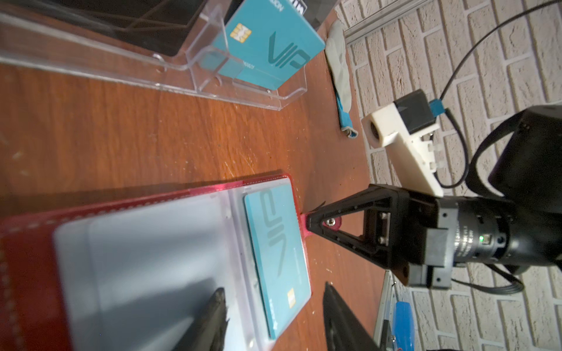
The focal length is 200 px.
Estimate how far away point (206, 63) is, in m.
0.11
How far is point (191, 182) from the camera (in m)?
0.10
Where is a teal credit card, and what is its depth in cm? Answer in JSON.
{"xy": [270, 205], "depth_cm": 13.5}
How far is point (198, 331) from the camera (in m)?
0.07
